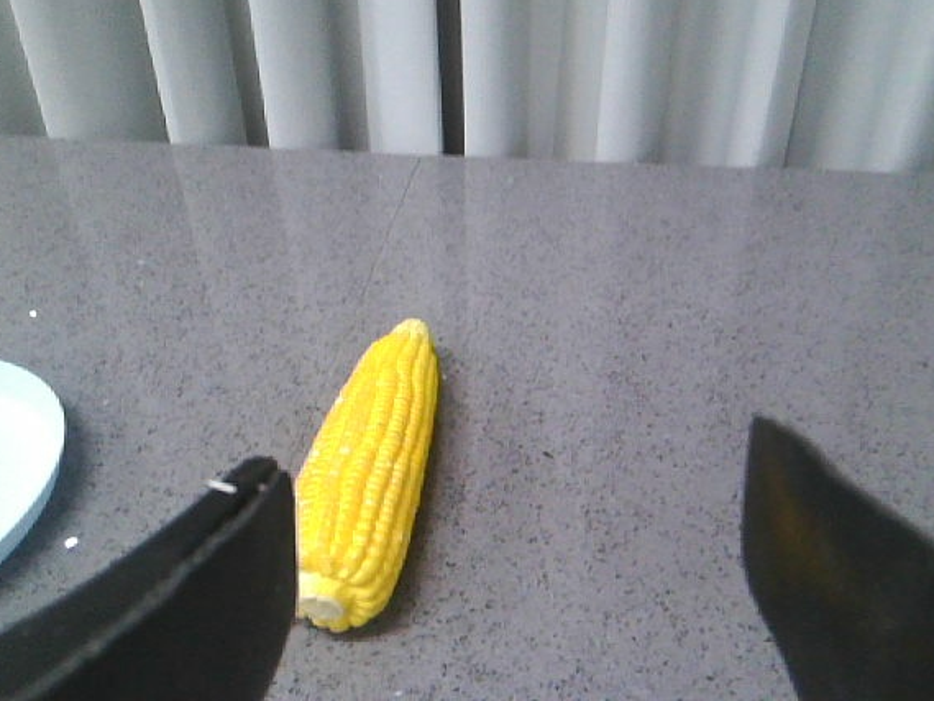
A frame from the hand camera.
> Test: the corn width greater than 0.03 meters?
yep
